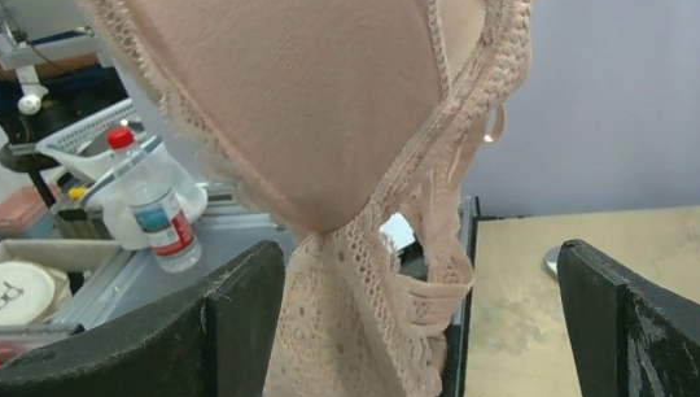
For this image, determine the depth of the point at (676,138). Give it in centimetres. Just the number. 73
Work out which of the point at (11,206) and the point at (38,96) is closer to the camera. point at (38,96)
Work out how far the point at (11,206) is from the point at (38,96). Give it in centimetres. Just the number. 167
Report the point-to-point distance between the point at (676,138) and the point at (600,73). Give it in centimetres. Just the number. 15
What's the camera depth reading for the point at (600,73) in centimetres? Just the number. 71
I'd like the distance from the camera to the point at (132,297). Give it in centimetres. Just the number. 86
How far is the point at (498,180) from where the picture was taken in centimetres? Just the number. 83
